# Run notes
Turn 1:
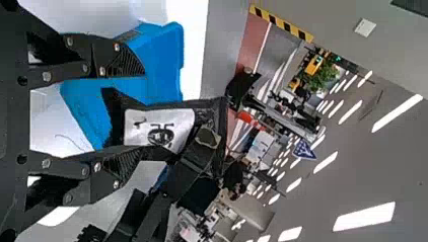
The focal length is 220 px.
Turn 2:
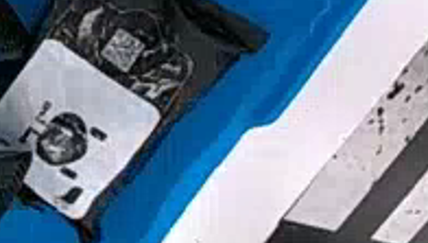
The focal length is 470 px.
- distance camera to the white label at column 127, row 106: 0.21 m
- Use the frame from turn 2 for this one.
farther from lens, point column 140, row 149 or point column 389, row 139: point column 389, row 139
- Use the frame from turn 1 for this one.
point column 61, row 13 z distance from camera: 0.30 m
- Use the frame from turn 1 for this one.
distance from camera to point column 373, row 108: 5.07 m
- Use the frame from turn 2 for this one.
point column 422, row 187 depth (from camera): 2.35 m
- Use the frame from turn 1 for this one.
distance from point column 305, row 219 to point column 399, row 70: 3.67 m
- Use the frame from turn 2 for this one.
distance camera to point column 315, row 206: 1.95 m
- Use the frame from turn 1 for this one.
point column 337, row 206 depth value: 3.85 m
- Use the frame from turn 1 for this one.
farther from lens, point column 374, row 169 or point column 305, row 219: point column 305, row 219
